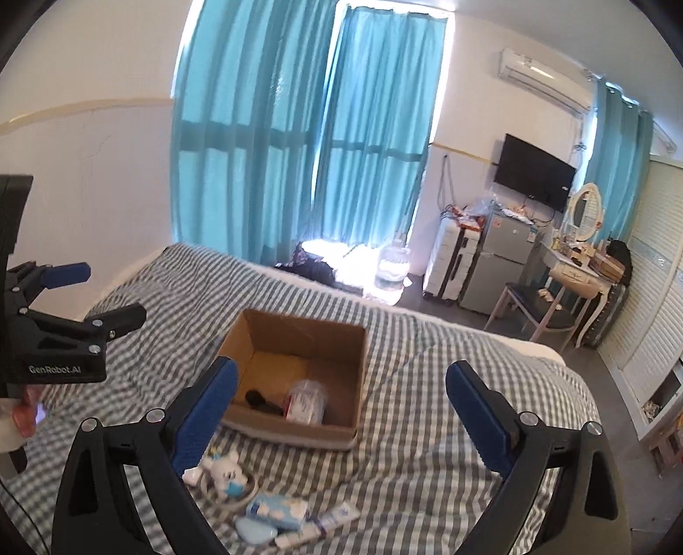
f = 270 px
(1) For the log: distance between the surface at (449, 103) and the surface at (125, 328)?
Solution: 2397 millimeters
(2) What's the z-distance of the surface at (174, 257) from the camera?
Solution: 738 millimeters
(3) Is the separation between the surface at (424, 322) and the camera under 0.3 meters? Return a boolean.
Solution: False
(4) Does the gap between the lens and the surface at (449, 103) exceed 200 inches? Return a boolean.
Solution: False
